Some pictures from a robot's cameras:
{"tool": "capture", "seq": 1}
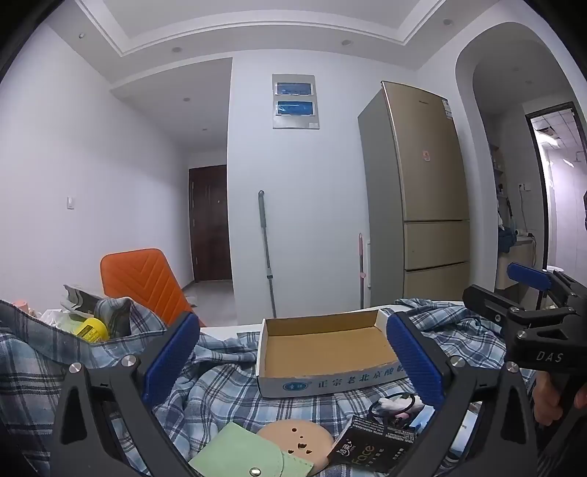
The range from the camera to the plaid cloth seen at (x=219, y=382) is 26.7 centimeters.
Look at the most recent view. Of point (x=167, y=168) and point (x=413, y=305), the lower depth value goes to point (x=413, y=305).
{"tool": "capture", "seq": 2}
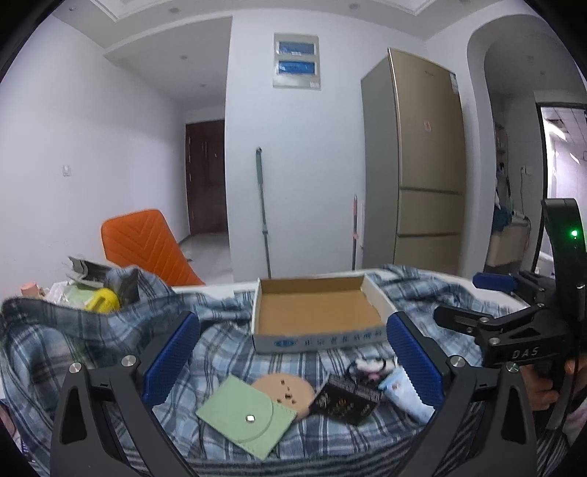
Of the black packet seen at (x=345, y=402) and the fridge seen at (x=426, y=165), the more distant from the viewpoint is the fridge.
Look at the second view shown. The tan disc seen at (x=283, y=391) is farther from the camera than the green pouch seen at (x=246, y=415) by 4.4 centimeters.
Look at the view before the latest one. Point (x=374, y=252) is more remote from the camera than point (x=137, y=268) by 73.3 centimeters.
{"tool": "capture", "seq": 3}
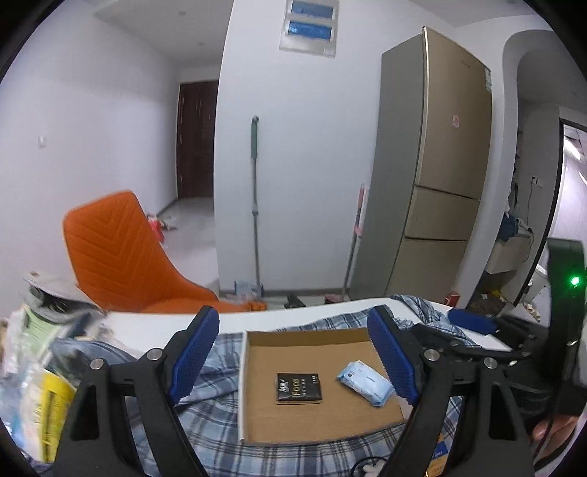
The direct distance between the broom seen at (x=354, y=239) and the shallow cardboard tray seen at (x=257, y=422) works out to 99.6 centimeters.
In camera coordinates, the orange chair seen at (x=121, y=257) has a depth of 63.3 centimeters.
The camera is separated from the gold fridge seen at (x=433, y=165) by 81.6 centimeters.
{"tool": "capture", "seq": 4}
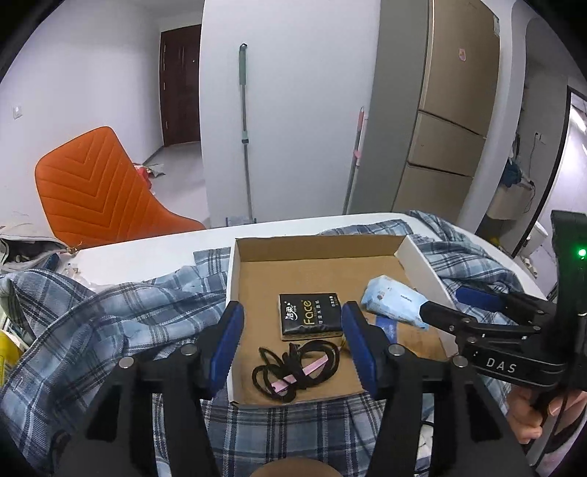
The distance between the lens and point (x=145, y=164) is 257.1 centimeters.
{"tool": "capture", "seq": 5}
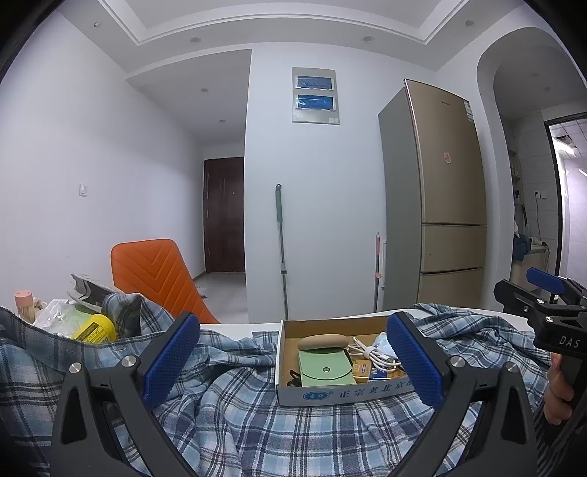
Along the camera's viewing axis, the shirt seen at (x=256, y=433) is 18.4 centimeters out.
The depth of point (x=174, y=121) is 249.7 centimeters.
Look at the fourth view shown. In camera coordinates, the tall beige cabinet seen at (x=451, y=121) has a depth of 70.3 centimeters.
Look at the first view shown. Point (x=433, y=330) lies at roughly 38.2 centimeters from the camera.
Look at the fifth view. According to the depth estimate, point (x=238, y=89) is 200.1 centimeters from the camera.
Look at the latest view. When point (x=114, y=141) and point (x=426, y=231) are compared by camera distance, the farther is point (x=114, y=141).
